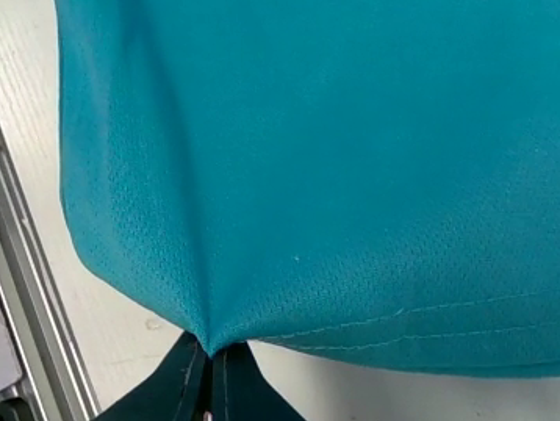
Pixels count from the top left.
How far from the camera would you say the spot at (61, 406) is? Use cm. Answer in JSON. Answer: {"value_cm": 32.3}
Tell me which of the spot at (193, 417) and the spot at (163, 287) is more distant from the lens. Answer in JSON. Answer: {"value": "spot at (163, 287)"}
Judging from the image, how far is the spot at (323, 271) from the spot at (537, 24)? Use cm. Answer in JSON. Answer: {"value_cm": 9.8}
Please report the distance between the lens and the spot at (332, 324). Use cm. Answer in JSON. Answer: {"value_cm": 17.4}
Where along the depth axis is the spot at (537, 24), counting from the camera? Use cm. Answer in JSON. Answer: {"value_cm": 19.2}
